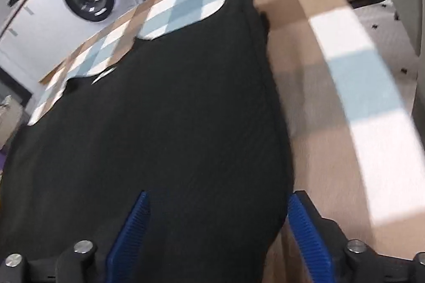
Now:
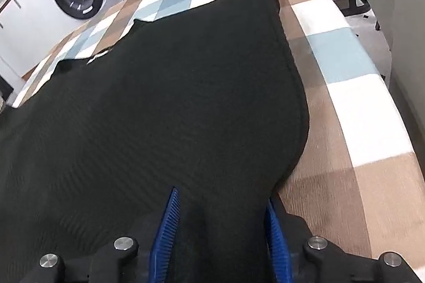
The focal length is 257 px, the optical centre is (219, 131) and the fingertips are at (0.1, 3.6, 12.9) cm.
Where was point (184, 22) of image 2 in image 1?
[183, 41]
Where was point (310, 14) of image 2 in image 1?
[330, 31]
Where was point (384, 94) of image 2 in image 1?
[409, 135]
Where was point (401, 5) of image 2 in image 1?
out of view
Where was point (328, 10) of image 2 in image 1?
[347, 25]
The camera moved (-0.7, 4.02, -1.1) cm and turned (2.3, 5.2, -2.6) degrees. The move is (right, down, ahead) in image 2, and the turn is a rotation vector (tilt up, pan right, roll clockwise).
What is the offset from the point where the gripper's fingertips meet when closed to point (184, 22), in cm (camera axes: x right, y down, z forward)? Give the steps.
In image 1: (183, 41)
Lens distortion: too large to triangulate
Estimated depth ≈ 27.9 cm
Right of the camera ≈ -4.1 cm
Down from the camera ≈ -12.8 cm
From the fingertips = (right, down, depth) − fingertips = (-4.1, -12.8, 27.9) − (0.1, 3.6, 12.9) = (-4.2, -16.4, 15.0) cm
Between the fingers? no
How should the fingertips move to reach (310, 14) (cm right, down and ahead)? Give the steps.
In image 1: (330, 31)
Lens distortion: too large to triangulate
Estimated depth ≈ 23.1 cm
Right of the camera ≈ 9.4 cm
Down from the camera ≈ -12.1 cm
From the fingertips = (right, down, depth) − fingertips = (9.4, -12.1, 23.1) − (0.1, 3.6, 12.9) = (9.3, -15.7, 10.2) cm
Between the fingers? no
